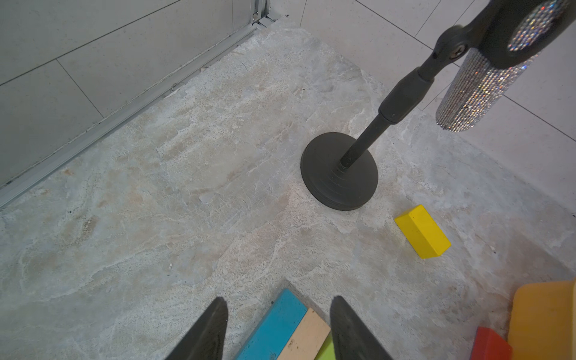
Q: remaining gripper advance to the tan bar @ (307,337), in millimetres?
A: The tan bar @ (307,337) is 51 millimetres ahead.
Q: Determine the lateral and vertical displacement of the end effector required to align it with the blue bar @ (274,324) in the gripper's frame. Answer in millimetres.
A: Shift 6 millimetres left and 110 millimetres down.
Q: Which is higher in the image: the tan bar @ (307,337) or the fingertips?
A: In the image, the fingertips appear higher than the tan bar @ (307,337).
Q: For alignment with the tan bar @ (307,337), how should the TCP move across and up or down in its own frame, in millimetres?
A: Shift 27 millimetres right and 121 millimetres down.
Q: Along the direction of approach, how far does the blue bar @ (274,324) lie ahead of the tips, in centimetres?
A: Around 5.6 centimetres to go.
